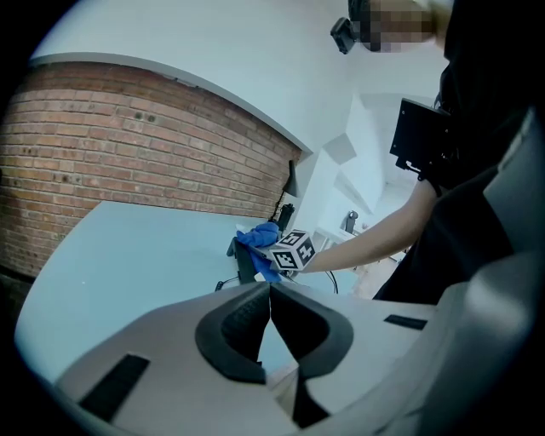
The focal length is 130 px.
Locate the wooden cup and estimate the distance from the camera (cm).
There isn't a wooden cup in this view.
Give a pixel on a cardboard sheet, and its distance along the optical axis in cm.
There isn't a cardboard sheet in this view.
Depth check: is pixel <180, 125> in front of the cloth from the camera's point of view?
Nope
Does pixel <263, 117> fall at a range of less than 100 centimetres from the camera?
Yep
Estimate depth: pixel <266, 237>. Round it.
Approx. 35 centimetres
